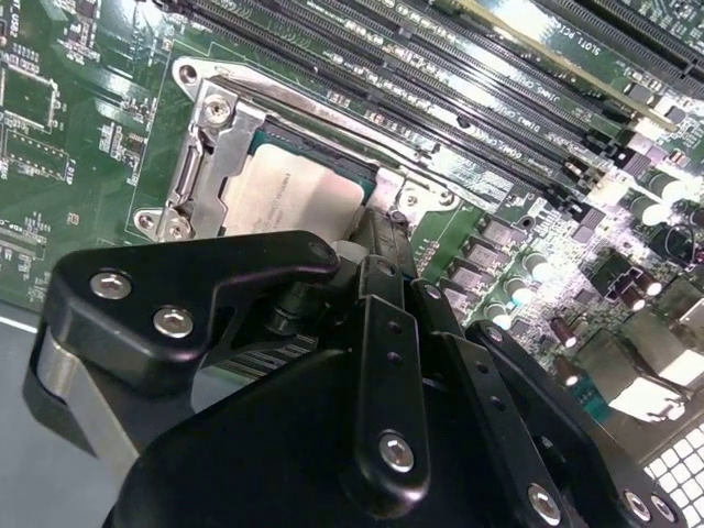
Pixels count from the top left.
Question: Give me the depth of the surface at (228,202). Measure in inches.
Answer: 5.9

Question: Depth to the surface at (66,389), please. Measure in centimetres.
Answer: 7.1

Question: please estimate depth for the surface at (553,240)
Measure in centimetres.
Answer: 16.5

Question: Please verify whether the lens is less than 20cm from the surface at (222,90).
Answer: Yes

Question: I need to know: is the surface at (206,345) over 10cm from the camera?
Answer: No

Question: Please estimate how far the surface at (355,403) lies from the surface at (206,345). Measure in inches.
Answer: 1.0

